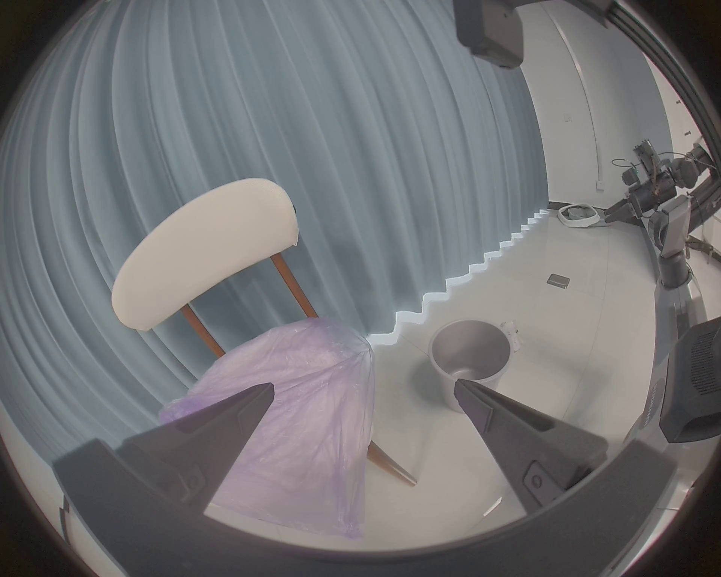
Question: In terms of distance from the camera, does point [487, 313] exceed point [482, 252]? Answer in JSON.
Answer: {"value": false}

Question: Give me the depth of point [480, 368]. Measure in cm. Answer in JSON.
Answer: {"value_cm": 59.8}

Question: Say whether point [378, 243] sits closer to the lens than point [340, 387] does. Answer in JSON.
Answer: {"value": false}

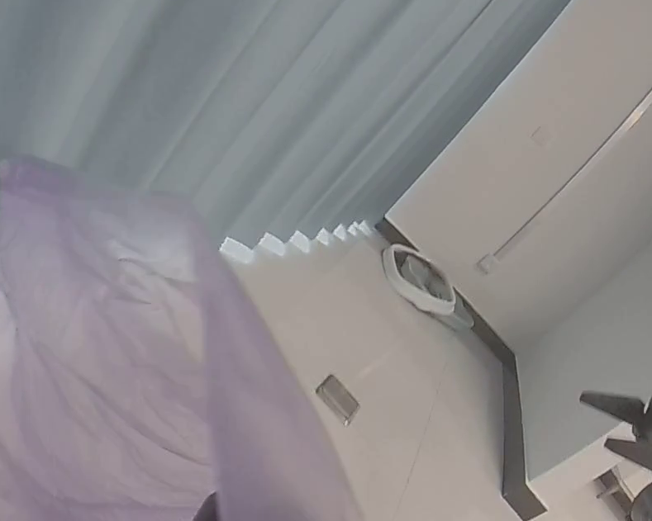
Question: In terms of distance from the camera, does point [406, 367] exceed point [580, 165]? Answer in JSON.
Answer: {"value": false}

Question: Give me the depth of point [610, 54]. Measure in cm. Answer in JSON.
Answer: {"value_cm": 183.2}

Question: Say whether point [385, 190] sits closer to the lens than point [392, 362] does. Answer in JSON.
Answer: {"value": false}

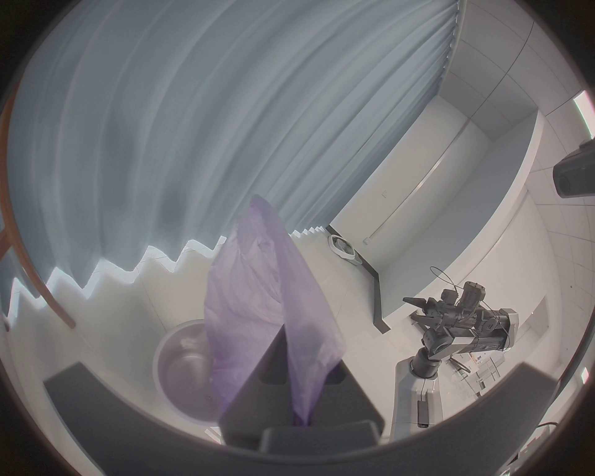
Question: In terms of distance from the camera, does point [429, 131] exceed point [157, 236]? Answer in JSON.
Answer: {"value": true}

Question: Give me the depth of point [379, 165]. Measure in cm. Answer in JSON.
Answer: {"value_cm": 193.3}

